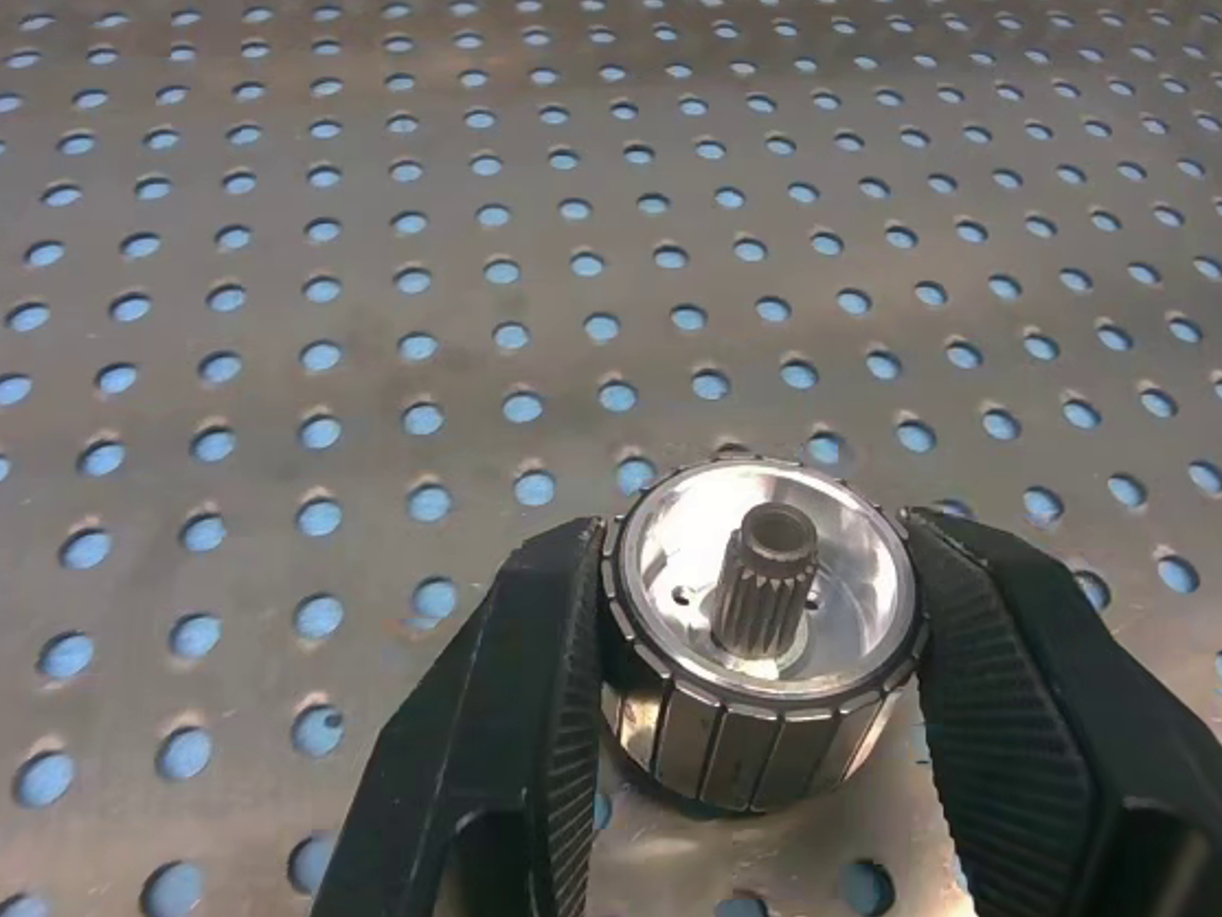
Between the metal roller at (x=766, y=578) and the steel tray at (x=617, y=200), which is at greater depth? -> the steel tray
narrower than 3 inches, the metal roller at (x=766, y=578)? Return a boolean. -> true
